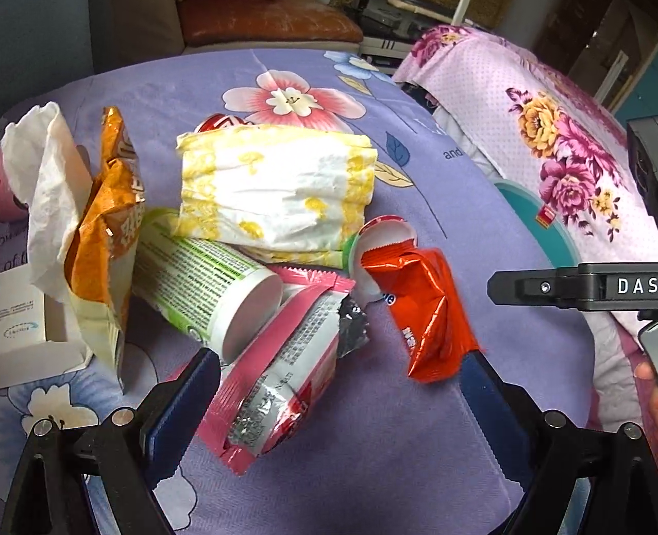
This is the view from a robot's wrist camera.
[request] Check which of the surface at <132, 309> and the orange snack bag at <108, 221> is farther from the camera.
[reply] surface at <132, 309>
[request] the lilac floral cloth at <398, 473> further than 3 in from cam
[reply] Yes.
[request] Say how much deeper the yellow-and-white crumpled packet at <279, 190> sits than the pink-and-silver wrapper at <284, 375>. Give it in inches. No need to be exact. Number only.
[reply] 2
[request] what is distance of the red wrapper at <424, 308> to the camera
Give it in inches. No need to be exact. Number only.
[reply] 7
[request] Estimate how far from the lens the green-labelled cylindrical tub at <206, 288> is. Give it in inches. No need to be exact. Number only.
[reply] 5
